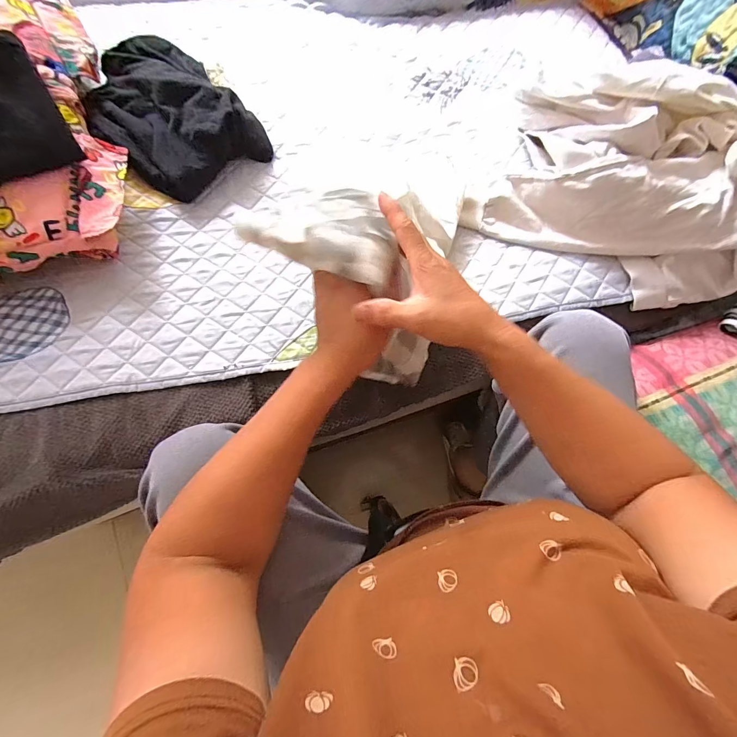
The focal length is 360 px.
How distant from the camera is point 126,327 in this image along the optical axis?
19.75 inches

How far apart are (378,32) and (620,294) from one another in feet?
2.243

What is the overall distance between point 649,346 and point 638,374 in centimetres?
6.8

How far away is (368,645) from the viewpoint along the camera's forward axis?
0.234 m

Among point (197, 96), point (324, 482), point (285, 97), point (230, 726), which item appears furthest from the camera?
point (324, 482)

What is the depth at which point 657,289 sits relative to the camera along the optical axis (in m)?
0.541

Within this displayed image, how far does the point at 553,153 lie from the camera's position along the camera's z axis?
0.532 metres

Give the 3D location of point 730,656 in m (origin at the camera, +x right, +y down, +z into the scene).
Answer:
(0.162, 0.129, 0.160)

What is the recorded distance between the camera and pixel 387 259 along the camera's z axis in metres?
0.344

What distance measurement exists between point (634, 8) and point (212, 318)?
1.047 m

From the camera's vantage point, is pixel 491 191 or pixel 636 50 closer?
pixel 491 191

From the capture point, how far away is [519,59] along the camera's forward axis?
0.709m

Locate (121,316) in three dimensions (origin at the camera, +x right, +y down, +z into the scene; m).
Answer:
(-0.350, -0.074, 0.508)

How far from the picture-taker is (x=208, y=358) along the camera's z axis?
48.6 centimetres

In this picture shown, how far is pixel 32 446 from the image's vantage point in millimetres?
449

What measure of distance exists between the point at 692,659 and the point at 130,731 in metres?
0.272

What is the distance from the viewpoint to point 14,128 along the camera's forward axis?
0.446 meters

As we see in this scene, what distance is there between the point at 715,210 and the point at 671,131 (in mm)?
123

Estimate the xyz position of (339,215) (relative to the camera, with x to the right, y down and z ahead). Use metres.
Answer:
(-0.027, -0.147, 0.344)

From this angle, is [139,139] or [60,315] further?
[139,139]

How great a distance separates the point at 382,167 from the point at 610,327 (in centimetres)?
42.9

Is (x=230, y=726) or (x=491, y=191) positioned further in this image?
(x=491, y=191)

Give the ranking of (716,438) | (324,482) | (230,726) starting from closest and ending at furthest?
(230,726) → (716,438) → (324,482)
